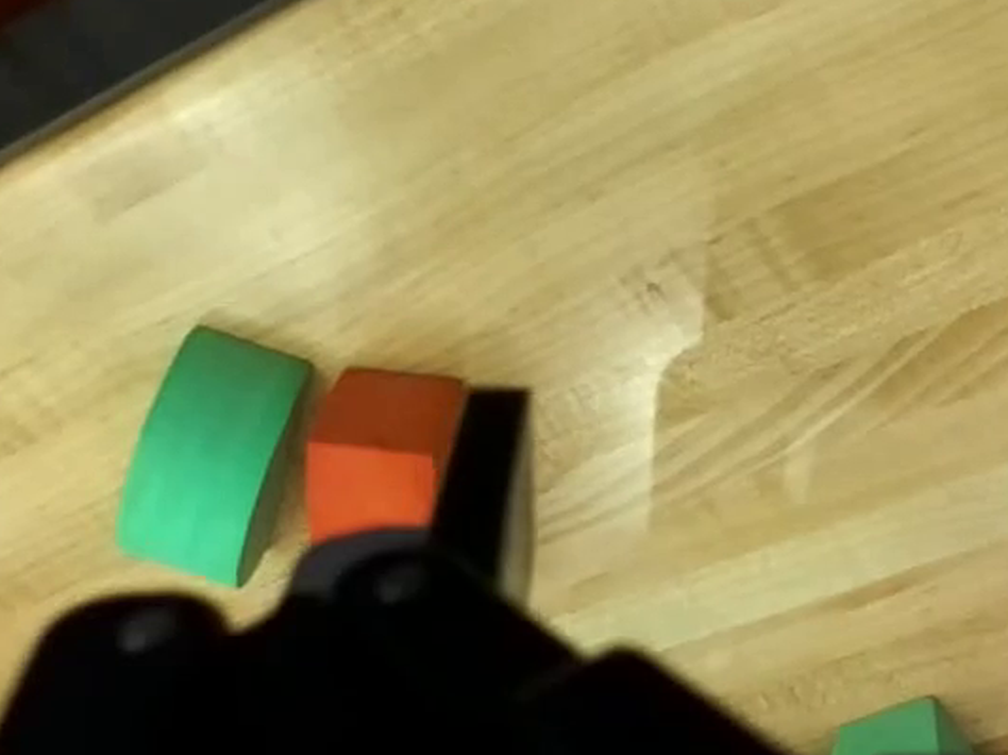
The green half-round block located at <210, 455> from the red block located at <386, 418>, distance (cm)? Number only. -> 5.0
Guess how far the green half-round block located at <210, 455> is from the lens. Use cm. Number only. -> 38.7
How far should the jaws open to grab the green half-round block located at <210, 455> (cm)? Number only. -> 4.0
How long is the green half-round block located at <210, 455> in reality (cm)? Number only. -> 6.8
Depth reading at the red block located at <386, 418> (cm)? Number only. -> 39.0
